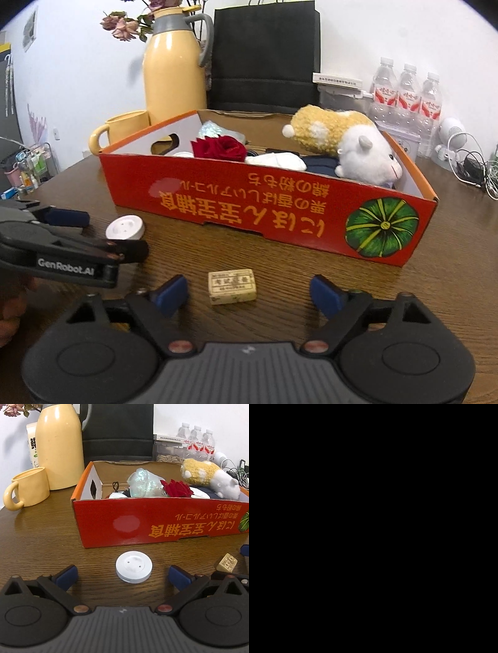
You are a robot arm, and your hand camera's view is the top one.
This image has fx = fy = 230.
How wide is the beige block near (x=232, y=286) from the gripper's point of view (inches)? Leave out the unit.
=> 1.2
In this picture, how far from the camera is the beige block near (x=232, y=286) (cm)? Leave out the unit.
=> 14.8
